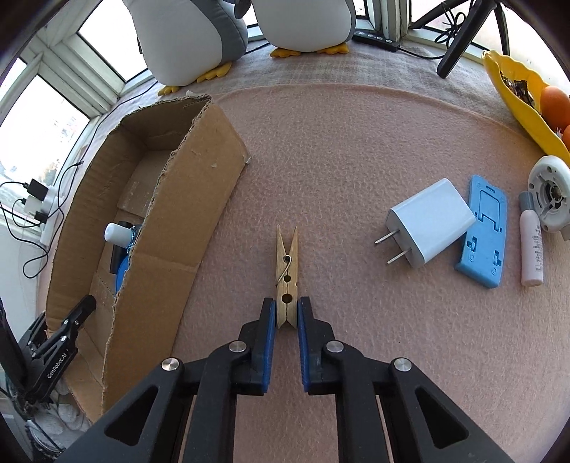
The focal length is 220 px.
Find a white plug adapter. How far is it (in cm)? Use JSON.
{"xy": [426, 222], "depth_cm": 9.8}
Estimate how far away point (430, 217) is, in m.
0.098
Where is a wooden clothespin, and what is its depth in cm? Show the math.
Pixel: (288, 264)
Edges: (275, 276), (297, 276)
Span in pixels = 297 - 275 = 22 px
Actual span: about 1.2 cm
Distance = focal length * actual span / span in pixels = 220 * 1.2 / 22 = 12.0 cm
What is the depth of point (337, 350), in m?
0.074
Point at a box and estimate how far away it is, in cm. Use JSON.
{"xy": [167, 171], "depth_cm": 9.4}
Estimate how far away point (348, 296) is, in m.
0.121
